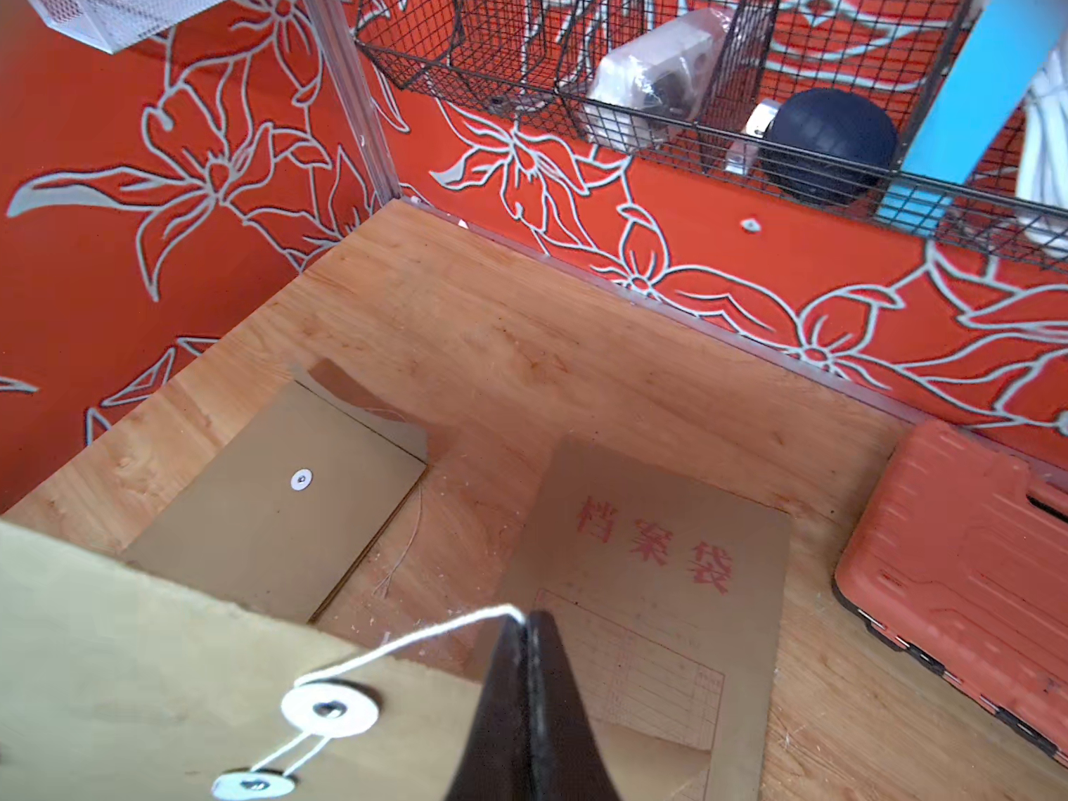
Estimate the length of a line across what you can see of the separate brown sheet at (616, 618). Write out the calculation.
Physical span ~ 24.4 cm
Edges: (504, 579), (772, 672)
Span in the image = sqrt((772 - 504)**2 + (672 - 579)**2) = 284 px
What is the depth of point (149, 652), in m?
0.114
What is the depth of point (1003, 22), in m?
0.213
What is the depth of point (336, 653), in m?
0.117
